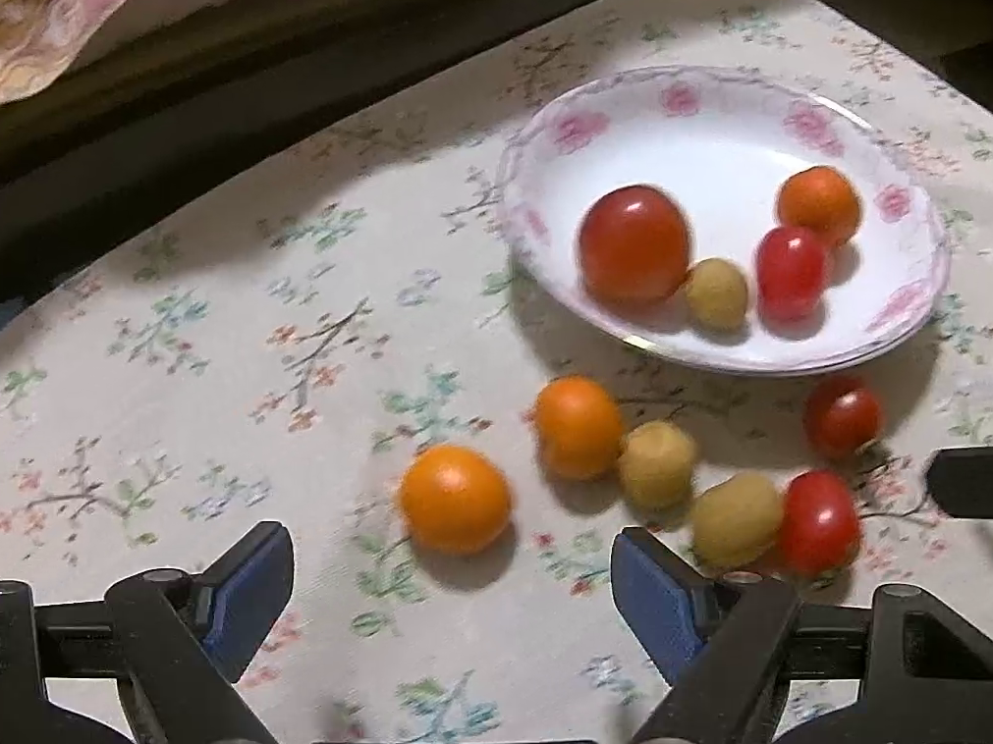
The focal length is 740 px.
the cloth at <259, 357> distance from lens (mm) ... 278
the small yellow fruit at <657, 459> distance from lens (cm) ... 22
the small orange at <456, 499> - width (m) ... 0.03
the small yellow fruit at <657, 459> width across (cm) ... 2
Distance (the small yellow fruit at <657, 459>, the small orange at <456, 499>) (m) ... 0.06
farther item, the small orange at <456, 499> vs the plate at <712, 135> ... plate
